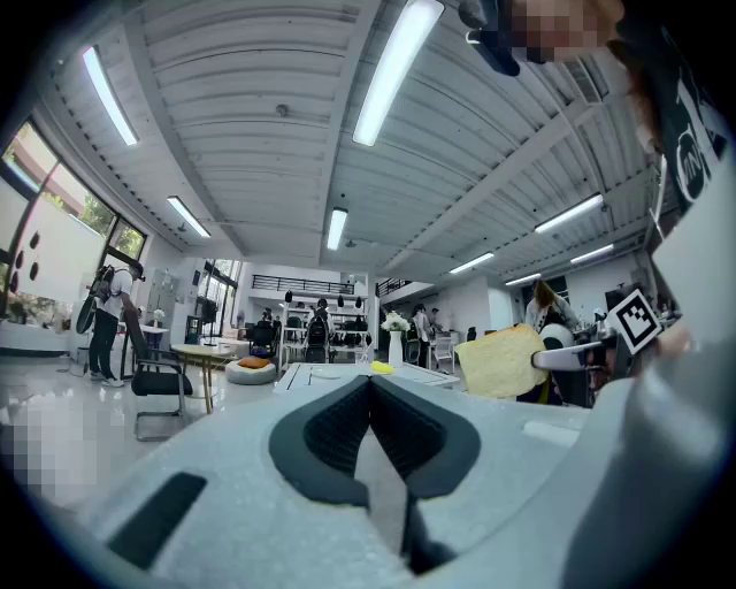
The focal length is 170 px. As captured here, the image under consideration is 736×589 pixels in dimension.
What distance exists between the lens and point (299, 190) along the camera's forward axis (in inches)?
87.61

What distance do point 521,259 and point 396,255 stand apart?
3671 mm

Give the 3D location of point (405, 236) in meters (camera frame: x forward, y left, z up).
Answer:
(3.470, -0.762, 1.146)

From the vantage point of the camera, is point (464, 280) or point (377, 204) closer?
point (377, 204)

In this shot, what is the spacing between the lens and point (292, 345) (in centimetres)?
321.9

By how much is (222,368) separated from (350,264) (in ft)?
13.628

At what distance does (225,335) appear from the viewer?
5547 millimetres

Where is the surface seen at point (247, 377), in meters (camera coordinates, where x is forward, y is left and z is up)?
(2.478, 2.100, -1.507)

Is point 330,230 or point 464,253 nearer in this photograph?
point 330,230

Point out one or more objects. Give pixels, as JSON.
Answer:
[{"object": "bread slice", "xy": [506, 361]}]

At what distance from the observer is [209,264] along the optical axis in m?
4.718

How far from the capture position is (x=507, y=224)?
2.720m

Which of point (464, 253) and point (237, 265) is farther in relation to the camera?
point (237, 265)

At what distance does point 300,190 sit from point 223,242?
8.669 feet

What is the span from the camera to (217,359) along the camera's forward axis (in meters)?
3.073

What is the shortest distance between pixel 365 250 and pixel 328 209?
62.35 inches

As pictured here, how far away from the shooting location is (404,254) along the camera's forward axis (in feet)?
13.403

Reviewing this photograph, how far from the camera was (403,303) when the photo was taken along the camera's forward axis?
660.0 cm
